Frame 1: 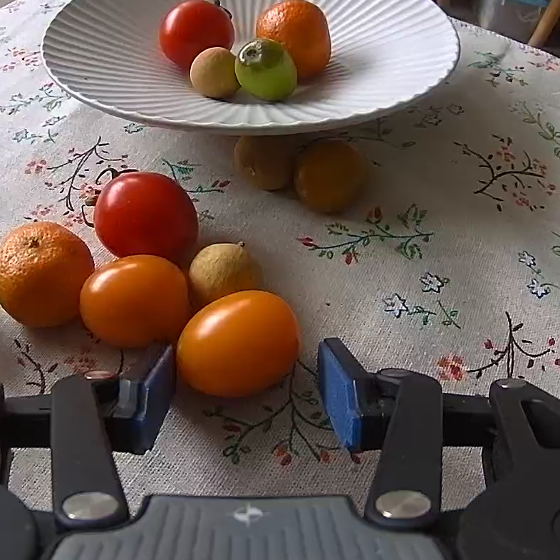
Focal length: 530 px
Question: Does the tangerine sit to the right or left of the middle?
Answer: Left

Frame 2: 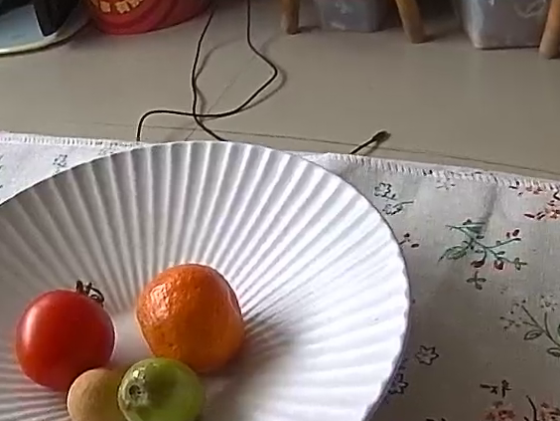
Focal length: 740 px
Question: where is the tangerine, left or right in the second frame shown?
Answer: Left

